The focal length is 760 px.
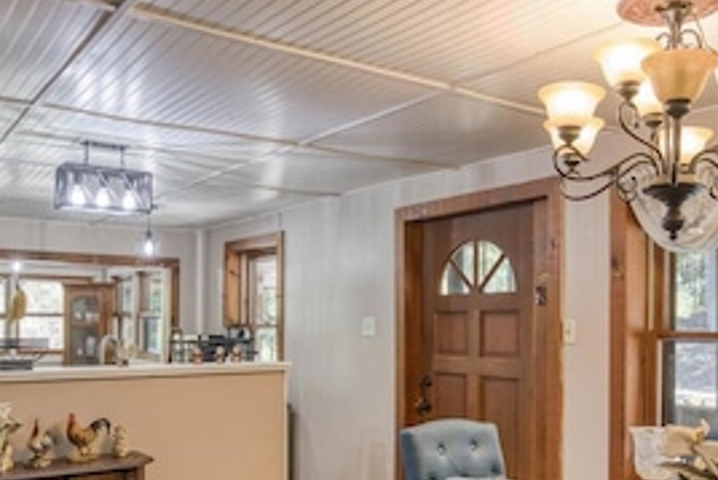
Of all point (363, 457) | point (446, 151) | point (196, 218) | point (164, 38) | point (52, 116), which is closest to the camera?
point (164, 38)

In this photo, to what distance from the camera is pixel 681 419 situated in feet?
11.1

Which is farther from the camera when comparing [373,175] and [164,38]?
[373,175]

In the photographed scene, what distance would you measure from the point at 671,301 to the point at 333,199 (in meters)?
2.53

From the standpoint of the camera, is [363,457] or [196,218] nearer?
[363,457]

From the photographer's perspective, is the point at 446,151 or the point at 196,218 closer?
the point at 446,151

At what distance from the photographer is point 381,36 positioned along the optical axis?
2483 mm

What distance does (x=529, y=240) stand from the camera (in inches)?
158

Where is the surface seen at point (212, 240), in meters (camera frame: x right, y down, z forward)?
(-1.36, 0.03, 7.00)

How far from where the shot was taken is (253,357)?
4.52m

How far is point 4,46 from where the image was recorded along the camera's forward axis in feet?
8.23

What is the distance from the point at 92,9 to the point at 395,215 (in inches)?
109

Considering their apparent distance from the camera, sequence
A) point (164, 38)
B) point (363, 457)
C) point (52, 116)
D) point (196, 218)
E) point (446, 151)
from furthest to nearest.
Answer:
point (196, 218), point (363, 457), point (446, 151), point (52, 116), point (164, 38)

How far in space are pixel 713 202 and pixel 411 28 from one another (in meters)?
1.46

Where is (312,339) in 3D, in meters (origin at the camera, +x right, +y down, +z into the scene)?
(-0.35, 0.74, 5.50)

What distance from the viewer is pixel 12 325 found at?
19.2ft

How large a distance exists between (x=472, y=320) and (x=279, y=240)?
212 centimetres

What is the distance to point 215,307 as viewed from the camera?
691 cm

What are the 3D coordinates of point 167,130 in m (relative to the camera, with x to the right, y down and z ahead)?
(-0.89, -0.49, 3.56)

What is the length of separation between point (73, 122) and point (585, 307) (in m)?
2.49

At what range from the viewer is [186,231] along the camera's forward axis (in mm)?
7176

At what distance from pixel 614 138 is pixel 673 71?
186 centimetres

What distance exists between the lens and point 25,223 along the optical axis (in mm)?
6459
